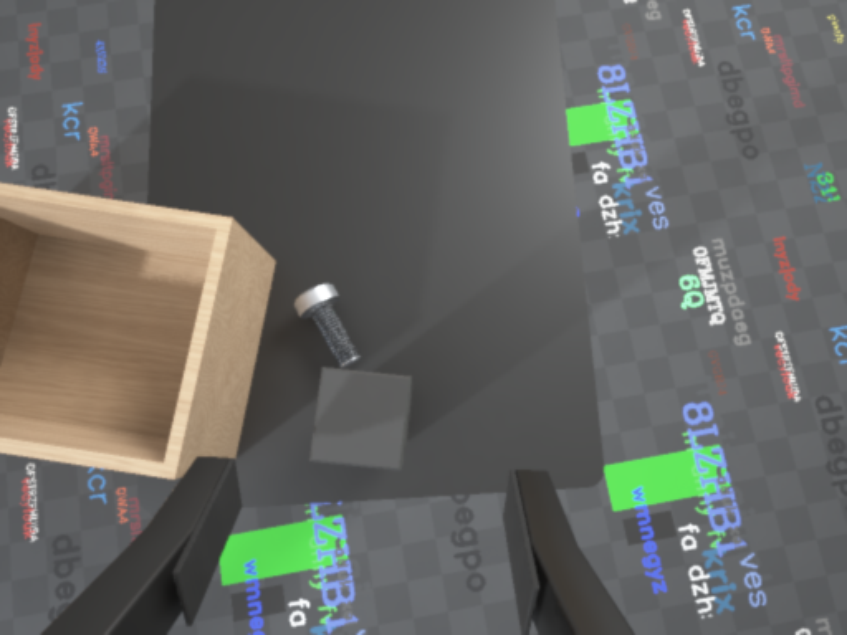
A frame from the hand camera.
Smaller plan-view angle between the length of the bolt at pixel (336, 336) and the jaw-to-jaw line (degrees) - 58°
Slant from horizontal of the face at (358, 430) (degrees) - 0°
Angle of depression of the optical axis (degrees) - 81°
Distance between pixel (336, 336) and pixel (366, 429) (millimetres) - 109 millimetres
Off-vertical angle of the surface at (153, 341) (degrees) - 90°
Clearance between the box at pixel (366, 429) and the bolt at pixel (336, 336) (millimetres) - 9 millimetres
